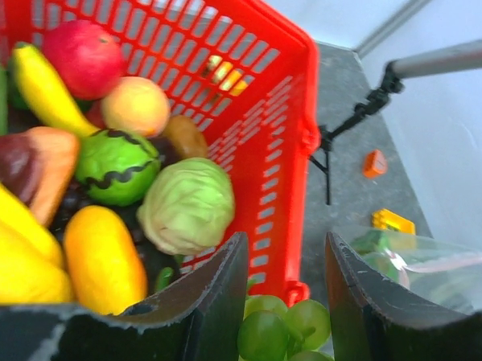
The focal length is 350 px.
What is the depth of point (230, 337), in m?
0.096
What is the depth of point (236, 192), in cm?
38.9
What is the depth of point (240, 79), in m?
0.435
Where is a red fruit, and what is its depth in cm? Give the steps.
Pixel: (82, 50)
Endpoints: (60, 75), (113, 38)
Size in pixels = sqrt((113 - 60)^2 + (75 - 38)^2) = 65 px
Actual size: about 6.7 cm
Depth = focal length * actual size / size in pixels = 350 * 6.7 / 65 = 36.1 cm
